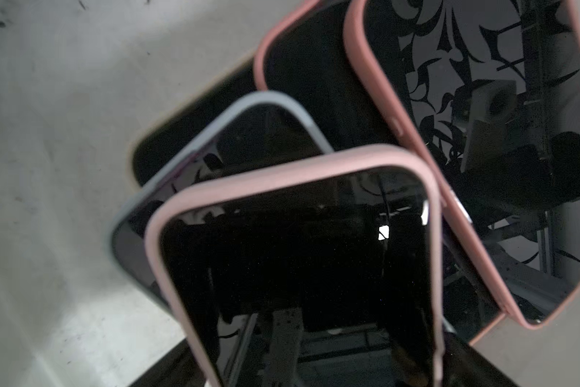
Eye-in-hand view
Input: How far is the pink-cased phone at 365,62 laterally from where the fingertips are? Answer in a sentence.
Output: The lateral shift required before the jaws line up with the pink-cased phone at 365,62 is 1.4 centimeters to the right.
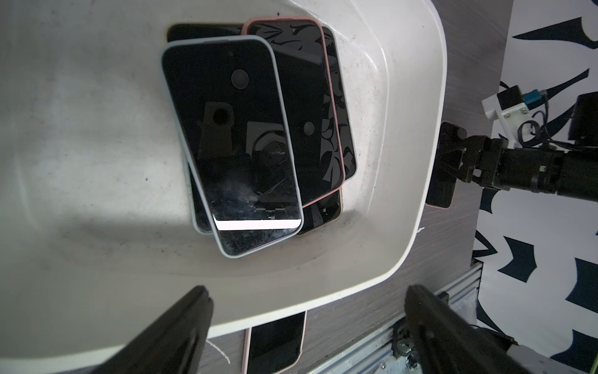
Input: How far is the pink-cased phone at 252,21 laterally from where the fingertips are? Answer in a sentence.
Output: The lateral shift required before the jaws line up with the pink-cased phone at 252,21 is 3.8 centimeters to the left.
